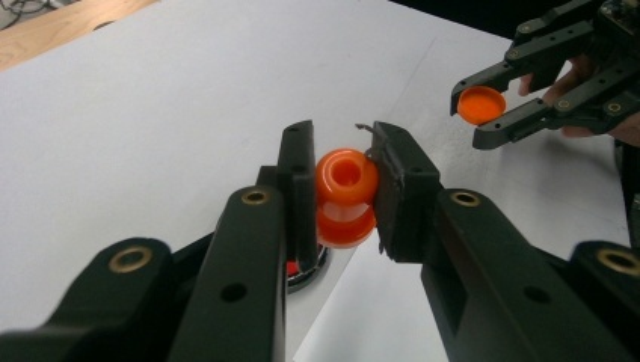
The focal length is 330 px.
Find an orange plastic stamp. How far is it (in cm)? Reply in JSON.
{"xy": [344, 169], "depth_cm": 10.0}
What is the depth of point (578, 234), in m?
0.236
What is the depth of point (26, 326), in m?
0.160
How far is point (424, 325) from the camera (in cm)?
18.3
